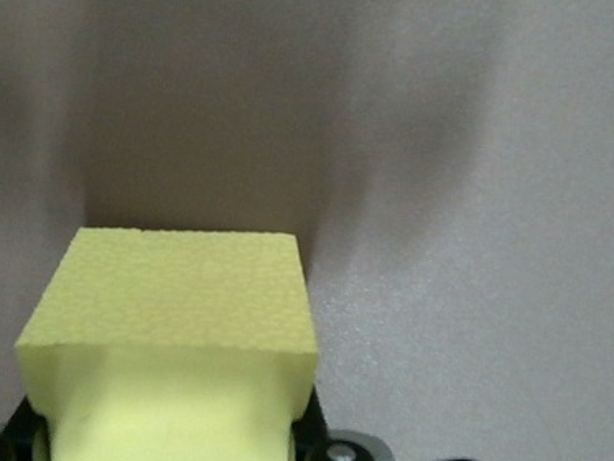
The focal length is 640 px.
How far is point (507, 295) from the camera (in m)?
0.173
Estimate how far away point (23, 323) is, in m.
0.198
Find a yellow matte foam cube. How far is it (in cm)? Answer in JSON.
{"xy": [167, 349], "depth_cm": 12.2}
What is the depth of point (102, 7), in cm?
16.9
